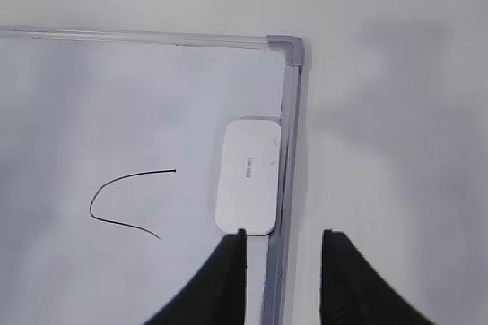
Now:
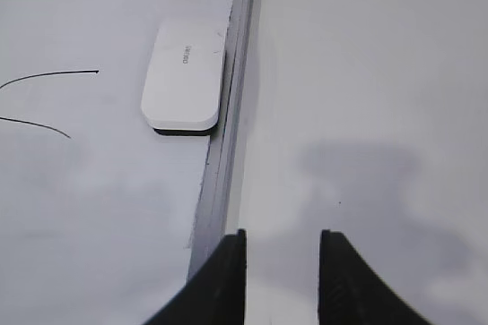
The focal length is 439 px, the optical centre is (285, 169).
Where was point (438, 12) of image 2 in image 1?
[473, 89]
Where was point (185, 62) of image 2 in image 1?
[248, 176]
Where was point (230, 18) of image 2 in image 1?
[281, 107]
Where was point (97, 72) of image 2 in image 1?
[174, 171]
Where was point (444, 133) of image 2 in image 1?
[469, 227]
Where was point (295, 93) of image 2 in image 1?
[339, 186]
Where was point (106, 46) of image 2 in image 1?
[179, 143]
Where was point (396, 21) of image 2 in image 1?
[433, 101]
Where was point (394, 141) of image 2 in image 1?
[424, 235]
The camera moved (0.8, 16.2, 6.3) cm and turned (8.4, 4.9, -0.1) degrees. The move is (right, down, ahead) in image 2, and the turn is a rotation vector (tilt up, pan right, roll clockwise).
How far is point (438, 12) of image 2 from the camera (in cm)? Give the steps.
Same point in image 1: (473, 89)
Lens distortion: small
With the camera's turn undone = (473, 89) rotated by (-8.4, -4.9, 0.1) degrees = (428, 156)
Parallax in y = 156 - 12 = 144 px
Pixels from centre = 156 - 169 = -13 px
Depth = (focal length * move down - pixels from centre * move ahead) / parallax = (439 * 16.2 - (-13) * 6.3) / 144 = (7111.8 - (-81.9)) / 144 = 7193.7 / 144 = 50.0 cm
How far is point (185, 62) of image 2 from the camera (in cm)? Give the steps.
Same point in image 1: (248, 176)
Lens distortion: small
With the camera's turn undone = (248, 176) rotated by (-8.4, -4.9, 0.1) degrees = (209, 241)
Parallax in y = 241 - 62 = 179 px
Pixels from centre = 241 - 169 = 72 px
Depth = (focal length * move down - pixels from centre * move ahead) / parallax = (439 * 16.2 - 72 * 6.3) / 179 = (7111.8 - 453.6) / 179 = 6658.2 / 179 = 37.2 cm
